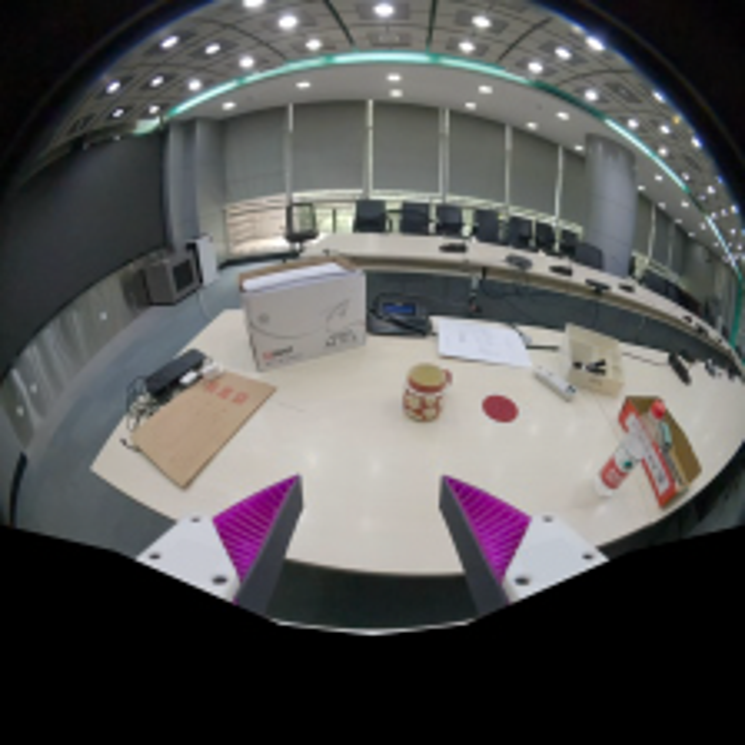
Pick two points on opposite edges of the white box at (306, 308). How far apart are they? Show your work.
Real size ≈ 30.3 cm
Endpoints: (246, 324), (363, 295)
Size in pixels = √((363 − 246)² + (324 − 295)²) = 121 px
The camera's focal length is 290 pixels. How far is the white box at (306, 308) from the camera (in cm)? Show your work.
Depth = focal length × real size / size in pixels = 290 × 30.3 / 121 = 72.6 cm
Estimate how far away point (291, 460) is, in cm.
50.8
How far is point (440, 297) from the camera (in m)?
2.69
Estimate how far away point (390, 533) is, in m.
0.40
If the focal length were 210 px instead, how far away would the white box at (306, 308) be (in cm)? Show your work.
Depth = focal length × real size / size in pixels = 210 × 30.3 / 121 = 52.6 cm
